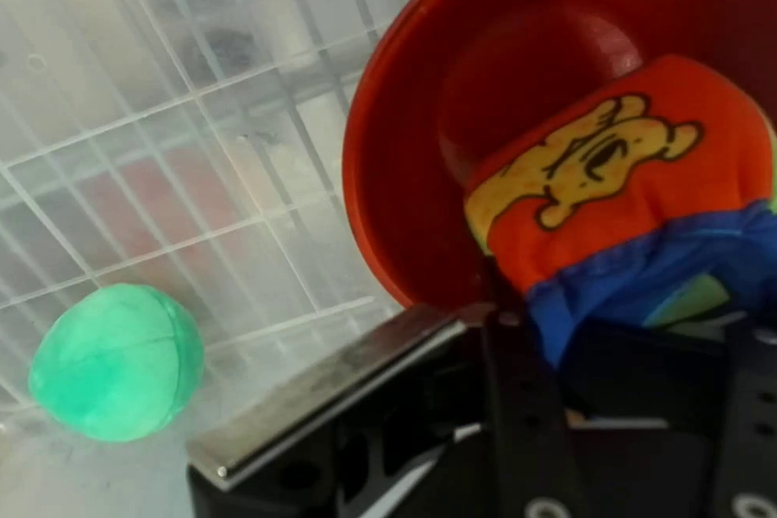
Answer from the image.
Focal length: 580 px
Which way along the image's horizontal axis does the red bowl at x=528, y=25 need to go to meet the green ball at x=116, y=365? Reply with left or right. left
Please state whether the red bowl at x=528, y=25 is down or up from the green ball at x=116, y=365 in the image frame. up
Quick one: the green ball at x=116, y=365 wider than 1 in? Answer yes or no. yes
